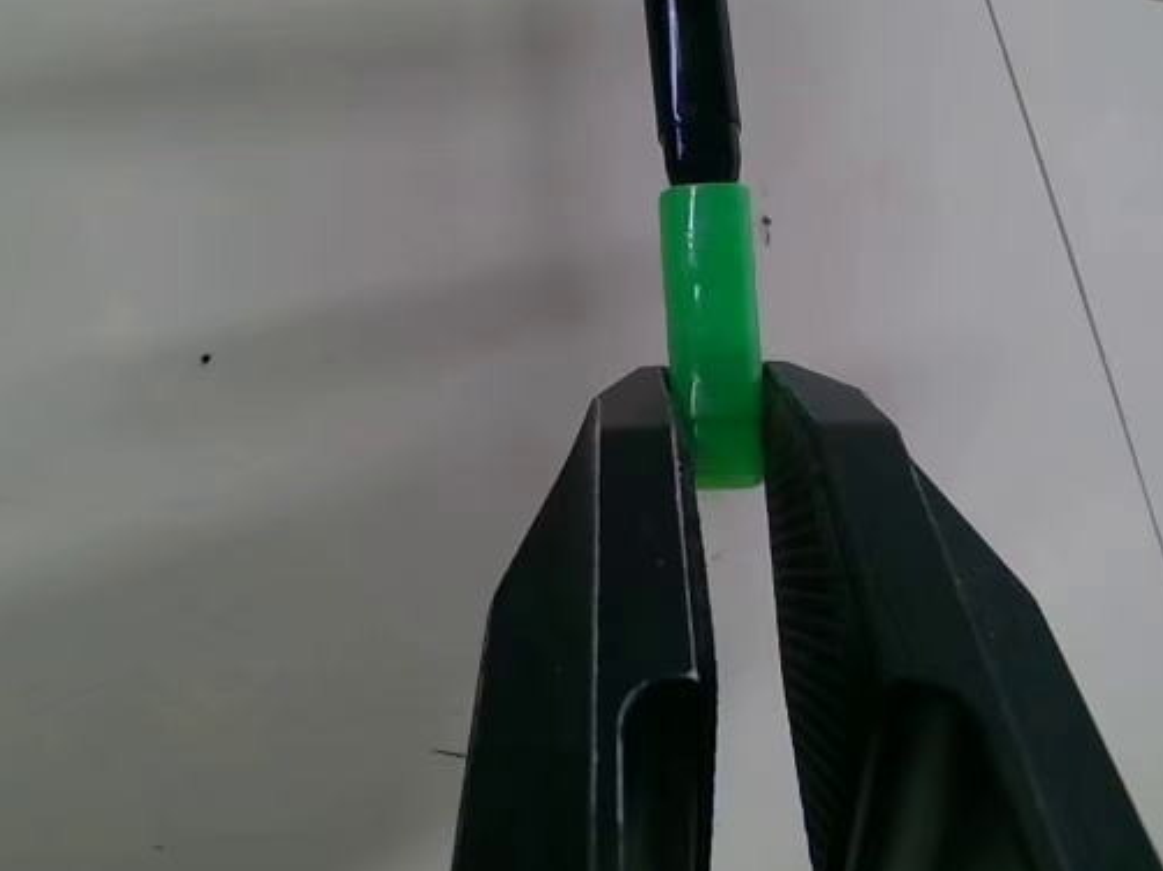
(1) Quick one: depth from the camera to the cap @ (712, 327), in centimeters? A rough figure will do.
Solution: 10 centimeters.
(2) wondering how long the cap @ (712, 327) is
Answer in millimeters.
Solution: 32 millimeters.
